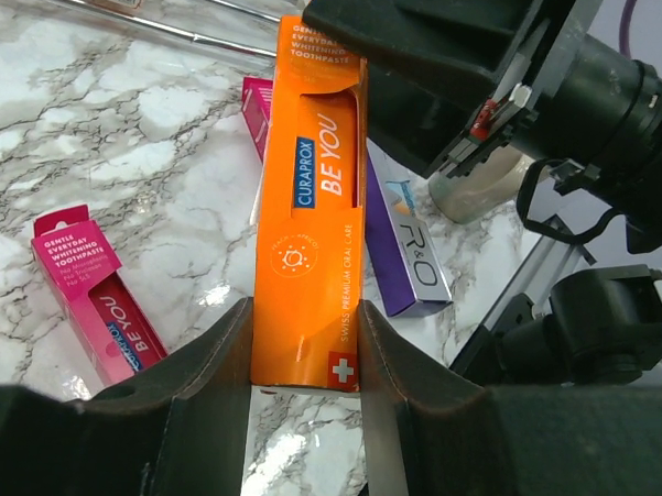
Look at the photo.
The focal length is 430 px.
dist point (339,50) to point (322,88)? In millimeters, please. No need to be exact. Just the number.
22
How far from the camera would you say point (322,88) is? In millimeters, please. No need to be exact. Just the number.
175
depth check: point (137,111) vs point (586,114), which is farther
point (137,111)
How far is point (339,50) from where the picture was taken? In millimeters, please. No need to be exact. Just the number.
183
Tell me the distance from the viewpoint to point (485,362). In millimeters, please. No need to be exact. Just the number.
409
which of point (349,83) and point (39,370) does the camera see from farther away
point (39,370)
